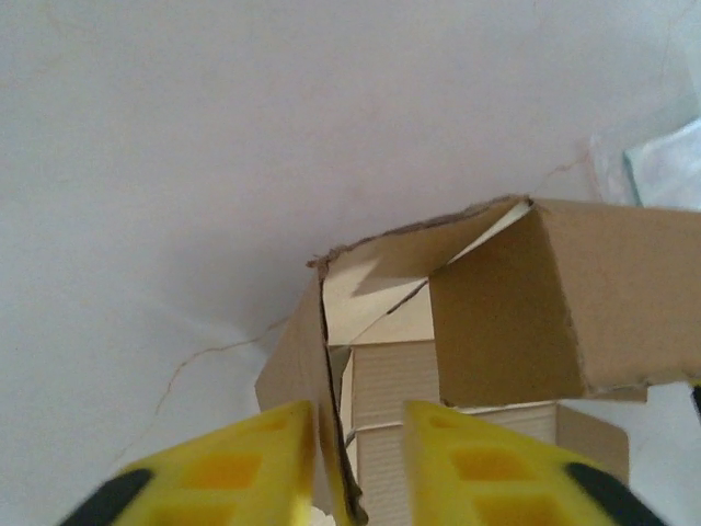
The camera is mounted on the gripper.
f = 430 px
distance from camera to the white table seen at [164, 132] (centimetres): 20.6
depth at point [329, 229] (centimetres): 23.3
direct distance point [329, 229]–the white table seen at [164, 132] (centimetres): 9.4
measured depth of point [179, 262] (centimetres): 20.9
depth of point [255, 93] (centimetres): 22.0
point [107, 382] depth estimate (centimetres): 19.9
